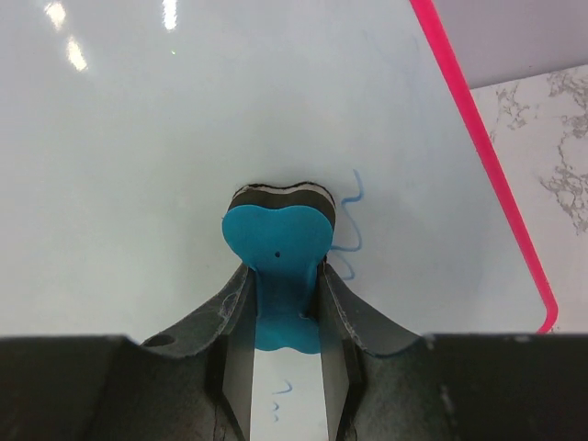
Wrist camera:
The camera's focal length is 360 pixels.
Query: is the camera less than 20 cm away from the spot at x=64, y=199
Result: Yes
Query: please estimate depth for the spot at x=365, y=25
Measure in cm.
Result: 11.9 cm
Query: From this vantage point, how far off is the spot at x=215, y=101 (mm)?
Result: 130 mm
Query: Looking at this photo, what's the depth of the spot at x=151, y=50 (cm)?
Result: 12.2 cm
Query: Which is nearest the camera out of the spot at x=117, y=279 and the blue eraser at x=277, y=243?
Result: The blue eraser at x=277, y=243
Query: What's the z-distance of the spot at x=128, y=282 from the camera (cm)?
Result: 16.6 cm
